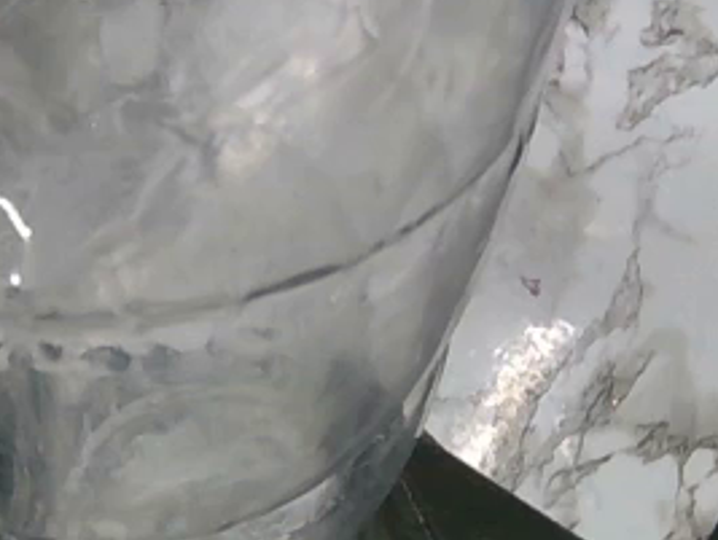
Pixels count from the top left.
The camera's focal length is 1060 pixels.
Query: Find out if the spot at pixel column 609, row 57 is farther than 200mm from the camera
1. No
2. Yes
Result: 2.
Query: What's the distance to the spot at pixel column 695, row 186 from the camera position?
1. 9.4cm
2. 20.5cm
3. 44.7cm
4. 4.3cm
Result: 3.
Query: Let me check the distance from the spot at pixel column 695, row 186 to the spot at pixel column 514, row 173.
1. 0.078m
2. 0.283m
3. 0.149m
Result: 1.
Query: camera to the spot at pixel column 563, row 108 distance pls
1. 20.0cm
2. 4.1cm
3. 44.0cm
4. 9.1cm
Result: 3.
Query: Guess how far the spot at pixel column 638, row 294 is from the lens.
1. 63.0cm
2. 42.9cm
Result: 2.
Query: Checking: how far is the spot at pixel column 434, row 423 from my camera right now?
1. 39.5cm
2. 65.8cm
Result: 1.
